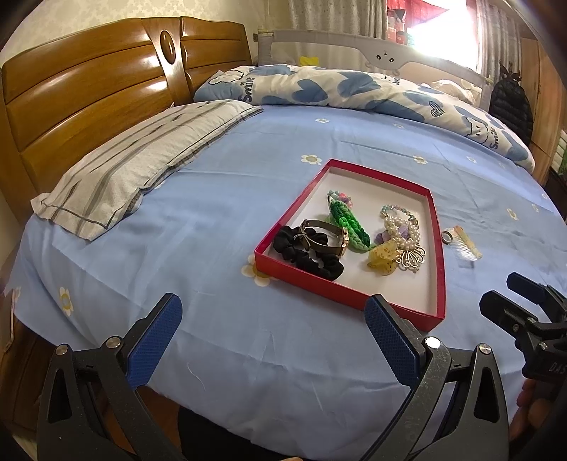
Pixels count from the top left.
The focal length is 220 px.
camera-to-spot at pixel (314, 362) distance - 16 cm
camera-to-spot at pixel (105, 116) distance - 52 cm
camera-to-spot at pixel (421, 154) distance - 50 cm
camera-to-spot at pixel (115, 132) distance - 58 cm
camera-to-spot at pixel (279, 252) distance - 25 cm
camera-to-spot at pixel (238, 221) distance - 31 cm
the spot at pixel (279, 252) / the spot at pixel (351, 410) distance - 18 cm
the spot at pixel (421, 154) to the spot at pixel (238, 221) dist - 56 cm
